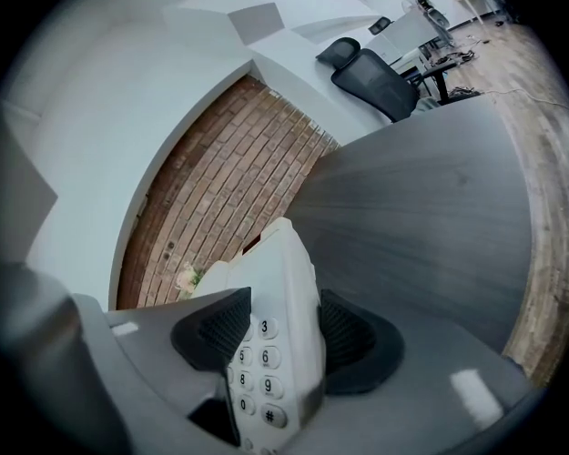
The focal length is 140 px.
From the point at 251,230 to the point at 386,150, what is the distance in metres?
0.672

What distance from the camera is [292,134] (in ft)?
2.329

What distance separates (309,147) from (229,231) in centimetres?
67.0

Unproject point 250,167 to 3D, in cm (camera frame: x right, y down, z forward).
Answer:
(-17.7, -31.3, 67.3)

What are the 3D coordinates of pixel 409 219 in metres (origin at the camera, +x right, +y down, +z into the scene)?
(0.223, -0.013, 0.195)

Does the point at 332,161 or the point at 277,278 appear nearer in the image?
the point at 277,278

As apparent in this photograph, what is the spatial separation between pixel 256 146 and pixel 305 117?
15.17 inches

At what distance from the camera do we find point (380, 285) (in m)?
0.192

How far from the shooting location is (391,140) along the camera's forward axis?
0.309 meters

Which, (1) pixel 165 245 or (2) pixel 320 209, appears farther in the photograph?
(1) pixel 165 245

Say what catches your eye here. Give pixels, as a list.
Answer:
- keypad (254, 371)

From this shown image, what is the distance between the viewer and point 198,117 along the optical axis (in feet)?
1.755

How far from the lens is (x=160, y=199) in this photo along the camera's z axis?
1.806ft

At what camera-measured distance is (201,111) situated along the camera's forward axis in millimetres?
491

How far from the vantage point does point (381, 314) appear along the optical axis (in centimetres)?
16.4

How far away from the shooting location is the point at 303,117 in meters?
0.712

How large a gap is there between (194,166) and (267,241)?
71.0 centimetres

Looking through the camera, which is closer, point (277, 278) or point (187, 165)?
point (277, 278)
